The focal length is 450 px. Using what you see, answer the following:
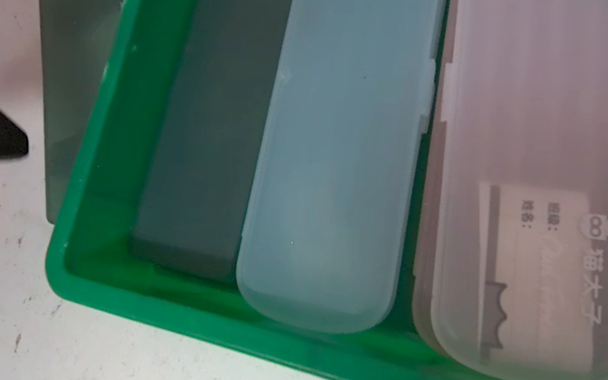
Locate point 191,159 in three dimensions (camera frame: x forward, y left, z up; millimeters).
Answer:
(257, 61, 16)

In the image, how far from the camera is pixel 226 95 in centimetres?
26.0

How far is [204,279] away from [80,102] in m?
0.147

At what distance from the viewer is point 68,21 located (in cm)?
33.0

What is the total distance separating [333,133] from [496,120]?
2.96 inches

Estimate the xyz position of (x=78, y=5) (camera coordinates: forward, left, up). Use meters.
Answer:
(0.328, 0.155, 0.118)

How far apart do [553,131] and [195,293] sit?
181 mm

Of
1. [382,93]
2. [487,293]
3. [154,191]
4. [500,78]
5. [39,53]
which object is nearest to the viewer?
[487,293]

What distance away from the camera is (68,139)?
0.299 metres

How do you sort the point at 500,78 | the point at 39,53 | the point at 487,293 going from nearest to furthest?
the point at 487,293, the point at 500,78, the point at 39,53

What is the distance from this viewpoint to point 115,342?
10.91 inches

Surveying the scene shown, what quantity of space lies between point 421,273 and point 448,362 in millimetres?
35

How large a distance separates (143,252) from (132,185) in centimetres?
3.5

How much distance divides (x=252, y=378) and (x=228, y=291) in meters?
0.049

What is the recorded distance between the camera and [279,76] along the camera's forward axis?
239 millimetres

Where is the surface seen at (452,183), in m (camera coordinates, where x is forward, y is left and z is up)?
(0.190, -0.064, 0.003)

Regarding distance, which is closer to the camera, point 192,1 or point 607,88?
point 607,88

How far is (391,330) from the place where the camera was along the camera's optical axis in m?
0.195

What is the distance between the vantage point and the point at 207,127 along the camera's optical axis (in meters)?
0.259

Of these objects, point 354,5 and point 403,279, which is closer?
point 403,279

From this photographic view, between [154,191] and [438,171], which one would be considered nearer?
[438,171]

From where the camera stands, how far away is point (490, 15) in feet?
0.668

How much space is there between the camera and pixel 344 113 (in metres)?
0.222
